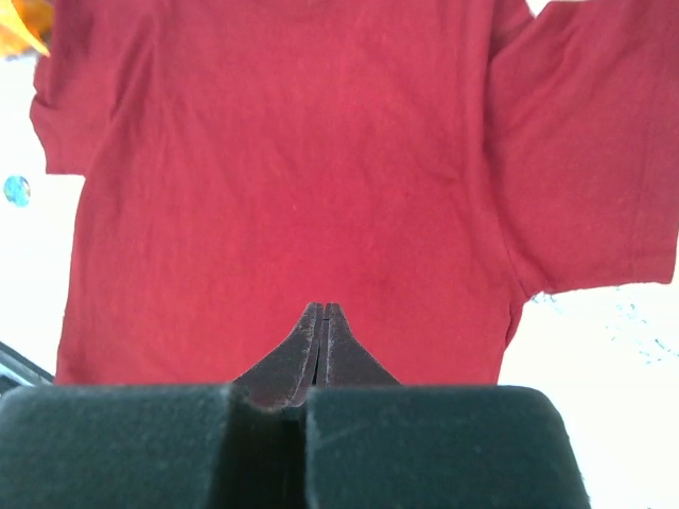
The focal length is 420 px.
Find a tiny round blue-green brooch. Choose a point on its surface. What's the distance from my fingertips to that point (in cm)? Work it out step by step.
Where the fingertips would meet: at (325, 311), depth ≈ 14.9 cm
Tiny round blue-green brooch: at (17, 191), depth ≈ 52.8 cm
Forward = object depth − fingertip depth = 52.8 − 14.9 = 37.9 cm
Right of the fingertips ≈ -41.1 cm
Down from the fingertips ≈ -10.3 cm
Total distance = √(forward² + right² + down²) = √(37.9² + (-41.1)² + (-10.3)²) = 56.8 cm
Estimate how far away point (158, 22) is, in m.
0.40
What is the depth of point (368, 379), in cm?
8.1
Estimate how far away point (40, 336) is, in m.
0.56
